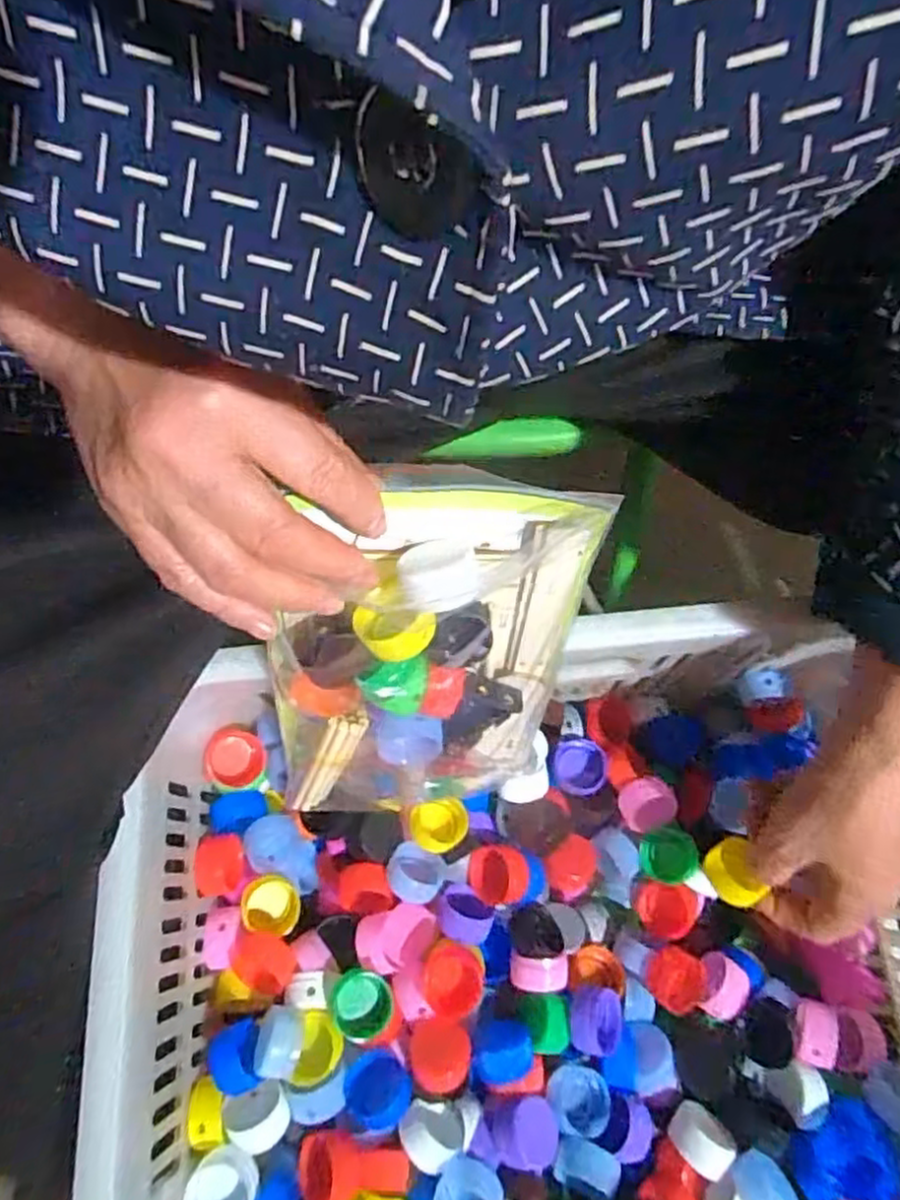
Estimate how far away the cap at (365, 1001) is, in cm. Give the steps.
Endpoints: (360, 968), (360, 1044)
True size ~ 4.0 cm
Size in pixels = 1044 - 968 = 76 px
Focal length ~ 740 px
Distance = focal length * true size / size in pixels = 740 * 4.0 / 76 = 38.9 cm
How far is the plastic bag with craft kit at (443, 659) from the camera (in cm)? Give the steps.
Endpoints: (288, 502), (620, 502)
True size ~ 15.7 cm
Size in pixels = 620 - 288 = 332 px
Distance = focal length * true size / size in pixels = 740 * 15.7 / 332 = 35.0 cm
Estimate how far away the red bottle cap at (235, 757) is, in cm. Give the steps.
Endpoints: (203, 757), (267, 757)
True size ~ 3.8 cm
Size in pixels = 267 - 203 = 64 px
Distance = focal length * true size / size in pixels = 740 * 3.8 / 64 = 43.9 cm
